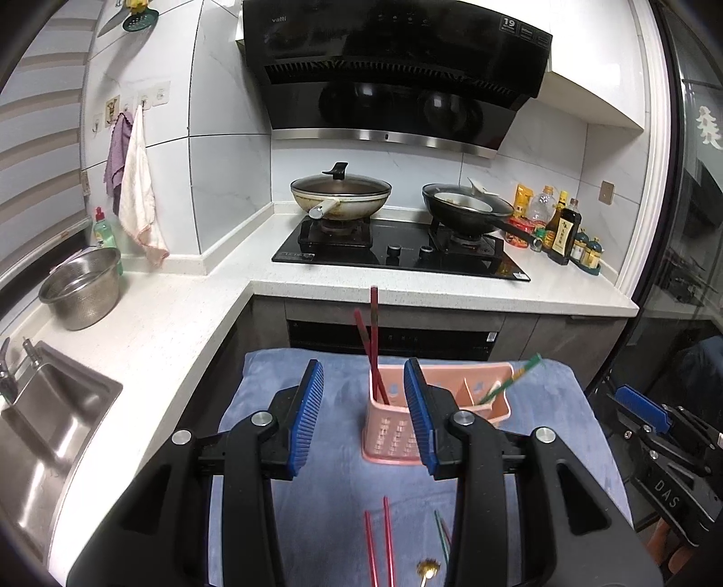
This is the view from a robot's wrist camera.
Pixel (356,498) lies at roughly 29.7 cm from the camera.
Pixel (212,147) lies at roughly 58.7 cm from the camera.
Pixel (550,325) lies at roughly 71.4 cm from the camera.
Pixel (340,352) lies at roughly 78.1 cm from the camera.
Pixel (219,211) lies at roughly 70.1 cm from the camera.
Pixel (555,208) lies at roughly 96.4 cm from the camera.
